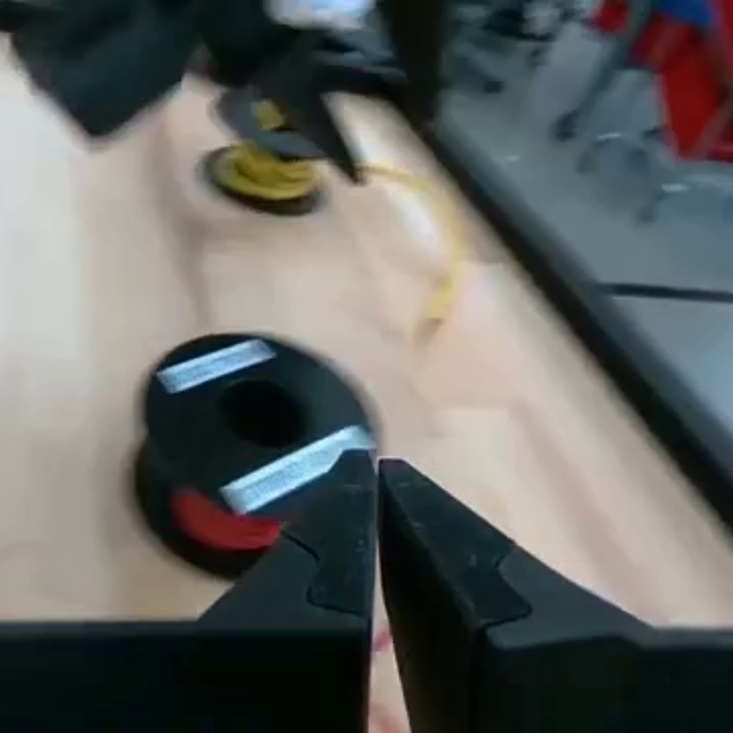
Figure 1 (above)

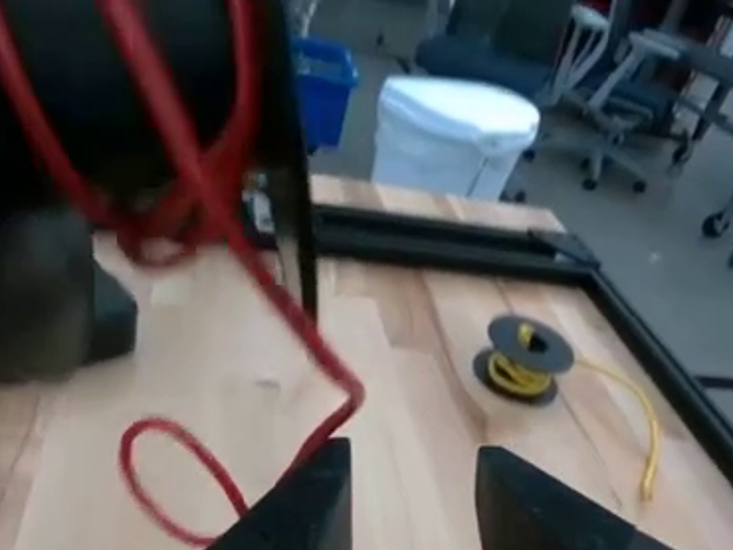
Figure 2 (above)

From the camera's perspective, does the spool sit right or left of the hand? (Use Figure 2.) right
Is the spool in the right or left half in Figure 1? left
